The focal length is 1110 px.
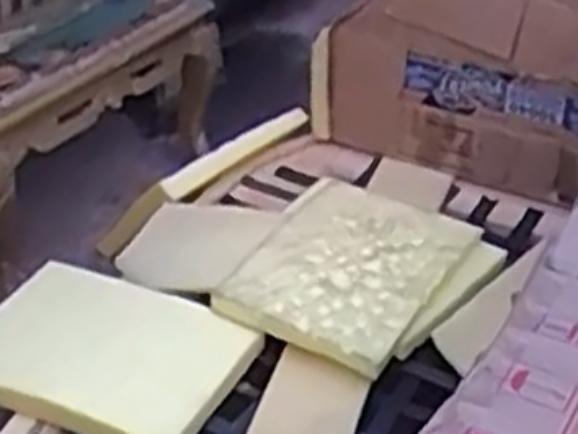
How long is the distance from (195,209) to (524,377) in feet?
3.240

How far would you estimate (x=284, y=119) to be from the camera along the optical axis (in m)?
1.948

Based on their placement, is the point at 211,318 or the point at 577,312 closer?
the point at 577,312

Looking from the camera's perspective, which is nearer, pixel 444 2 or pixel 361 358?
pixel 361 358

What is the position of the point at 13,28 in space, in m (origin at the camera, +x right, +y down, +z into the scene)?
(-0.394, -0.269, 1.636)

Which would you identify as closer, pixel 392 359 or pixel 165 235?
pixel 392 359

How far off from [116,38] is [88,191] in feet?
1.001

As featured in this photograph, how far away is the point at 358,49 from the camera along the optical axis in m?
1.802

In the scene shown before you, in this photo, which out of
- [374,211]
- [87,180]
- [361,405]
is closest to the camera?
[361,405]

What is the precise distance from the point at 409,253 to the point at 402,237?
0.104 feet

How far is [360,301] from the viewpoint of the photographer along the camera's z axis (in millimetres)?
1480

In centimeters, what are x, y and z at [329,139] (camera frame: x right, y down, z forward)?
(6.9, -13.1, 189.9)

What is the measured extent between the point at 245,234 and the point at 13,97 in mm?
390

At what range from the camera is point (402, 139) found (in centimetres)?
183.3

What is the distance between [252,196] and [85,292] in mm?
357

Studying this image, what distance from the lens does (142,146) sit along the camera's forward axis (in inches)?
85.16

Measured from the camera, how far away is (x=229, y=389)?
1445 millimetres

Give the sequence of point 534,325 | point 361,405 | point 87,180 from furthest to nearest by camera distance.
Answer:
point 87,180 → point 361,405 → point 534,325

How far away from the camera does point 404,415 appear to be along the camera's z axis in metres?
1.423

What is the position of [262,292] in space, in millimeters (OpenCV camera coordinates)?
(-36, 103, 1502)

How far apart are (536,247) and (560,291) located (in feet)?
2.335

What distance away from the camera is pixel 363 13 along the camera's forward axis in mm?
1782

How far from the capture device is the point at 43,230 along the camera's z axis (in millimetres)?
1985
